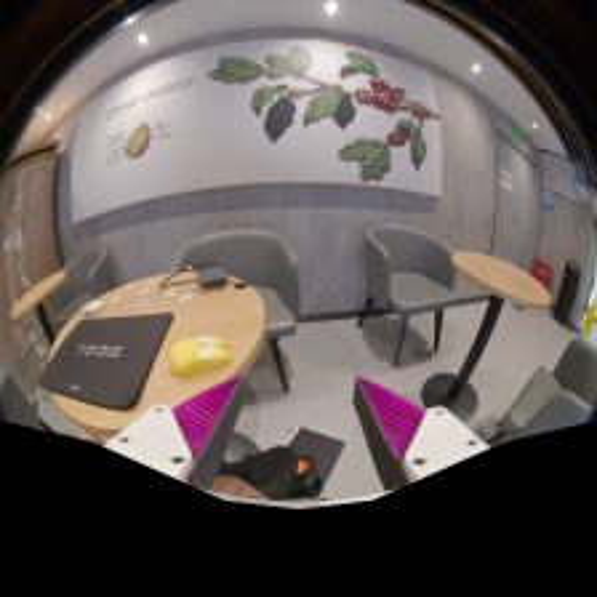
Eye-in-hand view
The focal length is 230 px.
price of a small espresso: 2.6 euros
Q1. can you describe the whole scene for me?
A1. this is a fisheye view of an indoor seating area with grey chairs and light wooden tables. a table on the left holds a dark flat item and a few small things, and a large panel with a drawing of leaves and red berries hangs on the wall. two gripper fingers with magenta inner surfaces reach in from the bottom.

Q2. What's the distance to the point at <326, 267> from the camera position?
A2. Roughly 166.5 centimetres from the viewpoint.

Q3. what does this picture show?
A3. it shows a cafe-style seating area with wooden tables, grey chairs and a big plant illustration on the wall, seen past a pair of gripper fingers.

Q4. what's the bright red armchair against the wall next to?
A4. the armchairs along the wall are actually grey, not red, and they're next to wooden tables.

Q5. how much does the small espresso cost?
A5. 2.6 euros

Q6. Next: the point at <246, 161> or the yellow mouse at <198, 350>, which is closer to the camera?
A6. It's the yellow mouse at <198, 350>.

